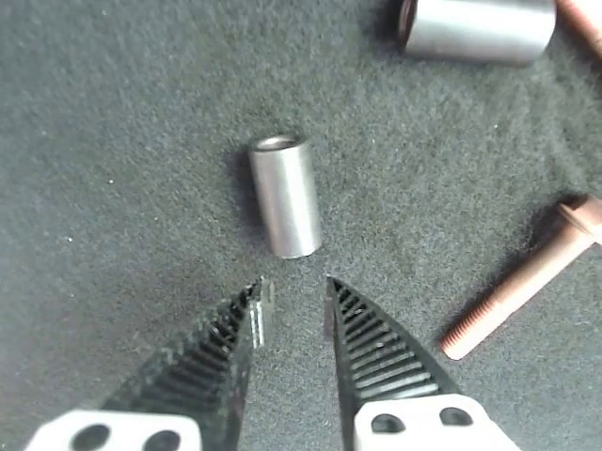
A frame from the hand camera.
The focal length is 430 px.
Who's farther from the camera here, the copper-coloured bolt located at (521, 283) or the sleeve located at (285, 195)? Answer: copper-coloured bolt
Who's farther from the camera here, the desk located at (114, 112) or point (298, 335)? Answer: point (298, 335)
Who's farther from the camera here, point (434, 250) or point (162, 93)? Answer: point (434, 250)
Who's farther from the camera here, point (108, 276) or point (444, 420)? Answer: point (108, 276)
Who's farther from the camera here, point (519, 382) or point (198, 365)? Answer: point (519, 382)
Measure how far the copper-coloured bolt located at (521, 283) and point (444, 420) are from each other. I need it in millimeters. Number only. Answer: 94
